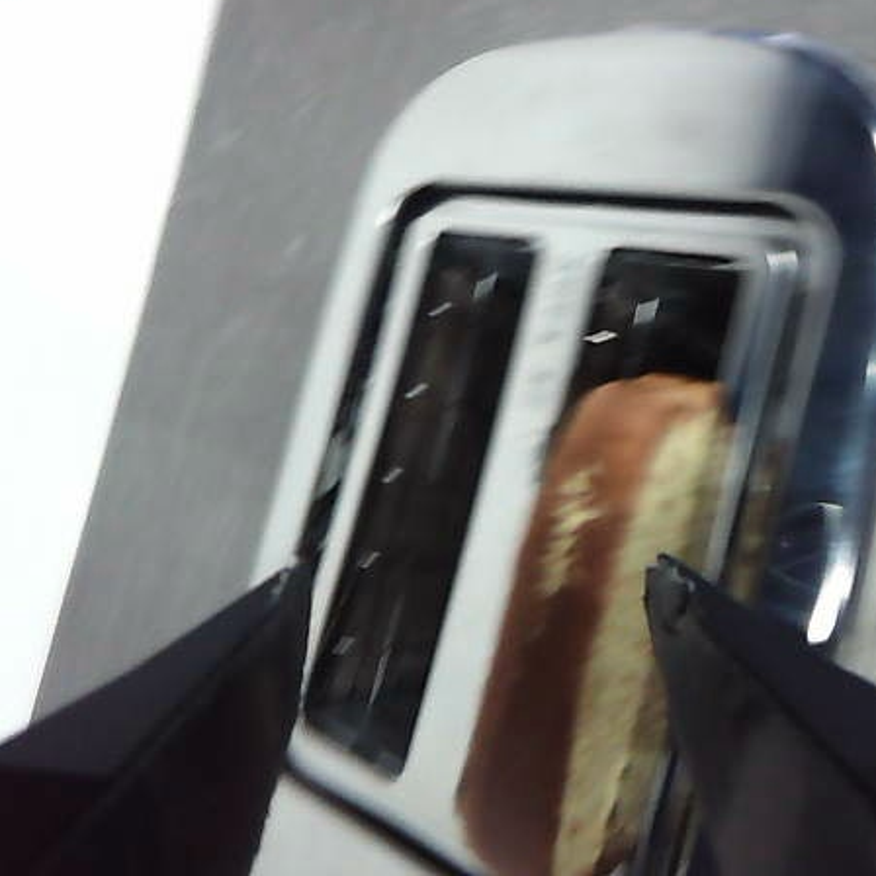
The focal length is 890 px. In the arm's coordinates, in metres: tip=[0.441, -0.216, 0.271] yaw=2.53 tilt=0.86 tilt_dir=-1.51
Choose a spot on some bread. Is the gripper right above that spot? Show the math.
Bread: pixel (614, 605)
Where the gripper would land: (552, 593)
Error right in the image ≈ 0.007 m
Error up in the image ≈ -0.003 m
Image right, in the arm's axes = (cos(yaw), sin(yaw)) = (cos(2.53), sin(2.53)) = (-0.819, 0.574)
Image up, in the arm's axes = (-sin(yaw), cos(yaw)) = (-0.574, -0.819)
Move = error right × image right + error up × image up = 0.007 × (-0.819, 0.574) + (-0.003) × (-0.574, -0.819) = (-0.004, 0.006) m
Goal = tip + move = (0.441, -0.216) + (-0.004, 0.006) = (0.437, -0.210) m
Distance to move = √((-0.004)² + 0.006²) = 0.007 m
Lined up (within 0.02 m)? 0.007 < 0.02, so yes
